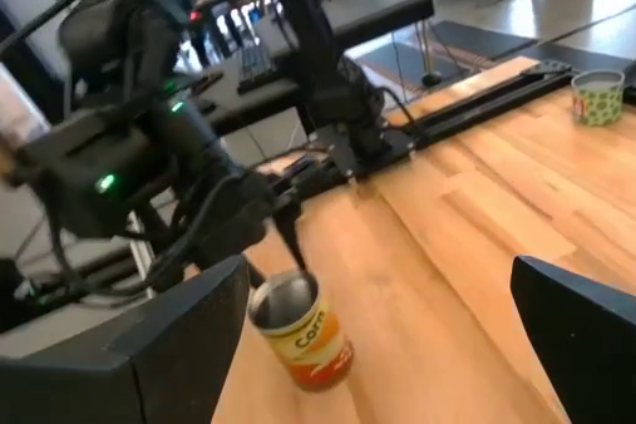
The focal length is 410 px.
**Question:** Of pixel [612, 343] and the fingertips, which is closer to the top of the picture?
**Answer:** the fingertips

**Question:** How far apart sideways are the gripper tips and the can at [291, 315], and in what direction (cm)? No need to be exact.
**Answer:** left by 6 cm

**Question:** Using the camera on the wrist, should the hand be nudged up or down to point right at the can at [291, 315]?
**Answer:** down

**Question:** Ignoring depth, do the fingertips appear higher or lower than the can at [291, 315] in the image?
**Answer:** higher

